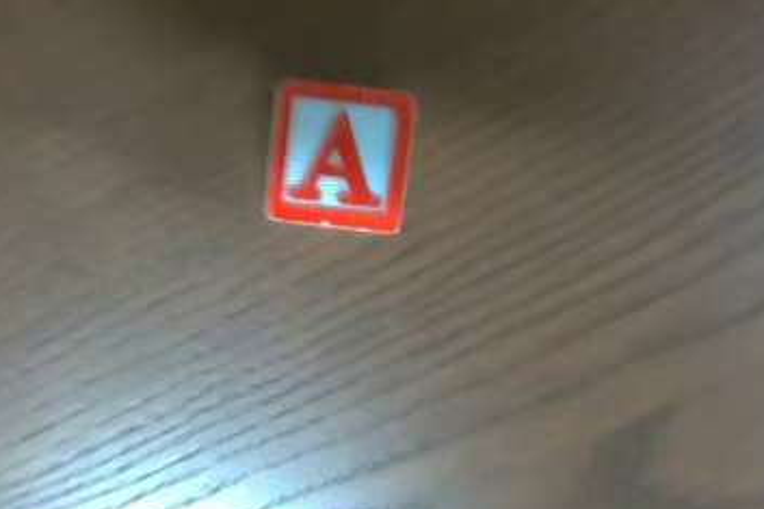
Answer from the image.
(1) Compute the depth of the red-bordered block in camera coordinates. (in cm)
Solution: The distance between the lens and the red-bordered block is 14.7 centimetres.
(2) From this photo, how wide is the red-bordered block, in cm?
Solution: For the red-bordered block, the width is 2.8 centimetres.
